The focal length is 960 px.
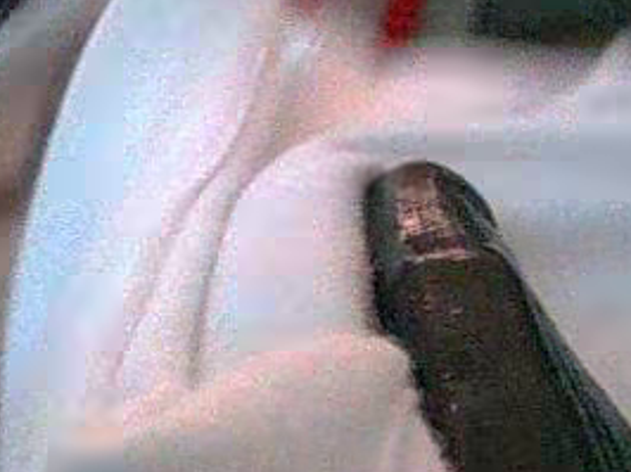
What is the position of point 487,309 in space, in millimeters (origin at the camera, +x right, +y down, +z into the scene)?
(12, 5, 69)

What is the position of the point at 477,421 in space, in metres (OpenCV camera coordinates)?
(0.010, 0.012, 0.064)

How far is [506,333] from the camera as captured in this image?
67mm

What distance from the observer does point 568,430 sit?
6.4 centimetres

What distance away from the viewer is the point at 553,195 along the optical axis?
108mm

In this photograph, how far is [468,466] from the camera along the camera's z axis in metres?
0.06

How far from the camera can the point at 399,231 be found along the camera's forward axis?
0.245ft

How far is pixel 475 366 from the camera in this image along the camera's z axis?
6.6cm

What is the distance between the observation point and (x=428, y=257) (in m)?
0.07

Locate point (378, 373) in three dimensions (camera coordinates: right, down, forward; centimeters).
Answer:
(0.4, 0.9, 6.7)

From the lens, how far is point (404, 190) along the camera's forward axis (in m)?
0.08

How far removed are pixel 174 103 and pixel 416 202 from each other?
3.0 centimetres

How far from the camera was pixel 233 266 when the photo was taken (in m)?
0.07
